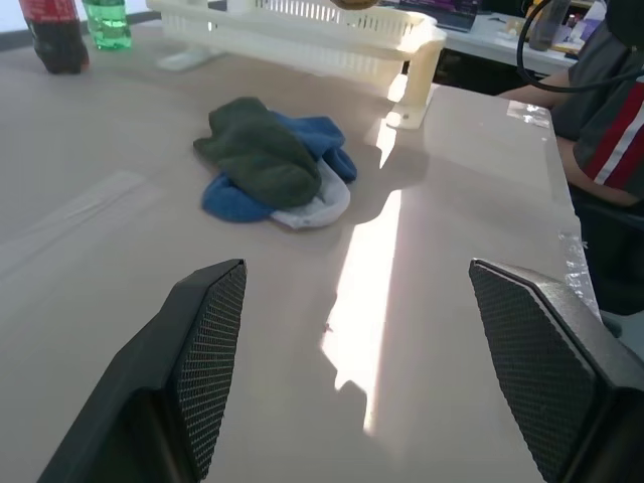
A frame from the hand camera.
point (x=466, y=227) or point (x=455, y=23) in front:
point (x=466, y=227)
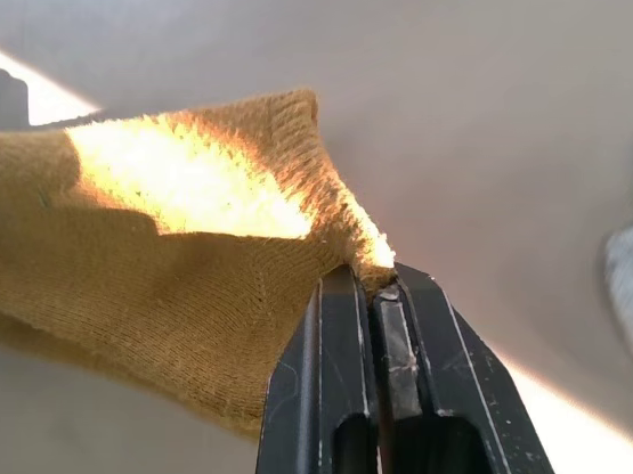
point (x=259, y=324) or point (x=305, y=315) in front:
point (x=305, y=315)
